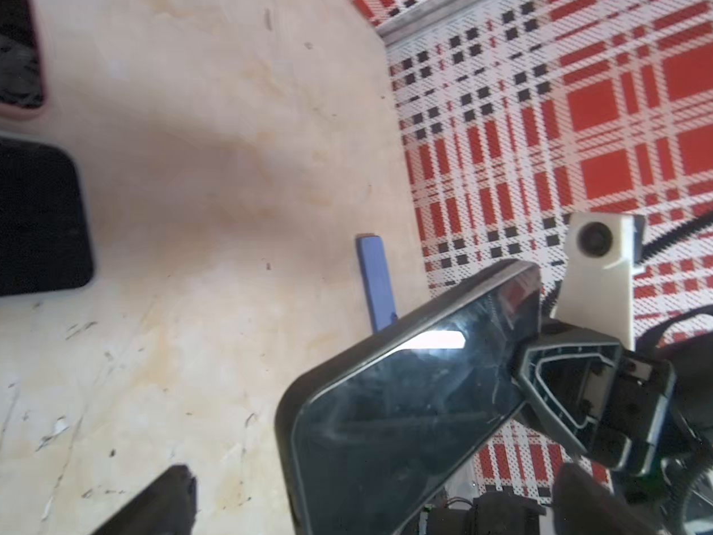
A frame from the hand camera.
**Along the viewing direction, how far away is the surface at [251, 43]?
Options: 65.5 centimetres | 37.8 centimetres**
37.8 centimetres

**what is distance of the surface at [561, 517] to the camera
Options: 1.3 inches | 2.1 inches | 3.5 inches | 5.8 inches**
3.5 inches

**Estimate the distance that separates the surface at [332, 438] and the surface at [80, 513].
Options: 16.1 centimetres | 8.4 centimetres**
16.1 centimetres

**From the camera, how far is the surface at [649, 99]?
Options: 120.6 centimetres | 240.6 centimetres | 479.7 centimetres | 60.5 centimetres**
60.5 centimetres

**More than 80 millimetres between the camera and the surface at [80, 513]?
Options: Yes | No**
Yes

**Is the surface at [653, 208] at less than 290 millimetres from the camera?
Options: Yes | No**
No

